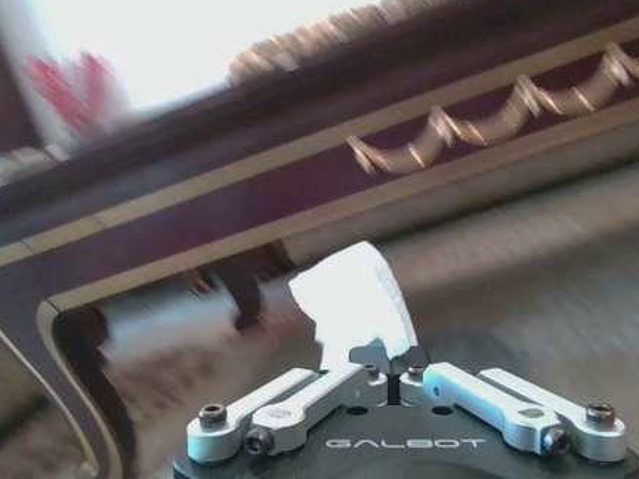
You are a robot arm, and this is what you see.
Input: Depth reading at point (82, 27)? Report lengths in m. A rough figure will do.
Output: approximately 2.8 m
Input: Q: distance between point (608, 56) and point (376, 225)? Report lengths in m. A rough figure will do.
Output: approximately 1.5 m
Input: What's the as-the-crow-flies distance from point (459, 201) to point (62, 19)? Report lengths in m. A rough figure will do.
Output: approximately 2.1 m
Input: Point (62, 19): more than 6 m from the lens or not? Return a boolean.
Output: false
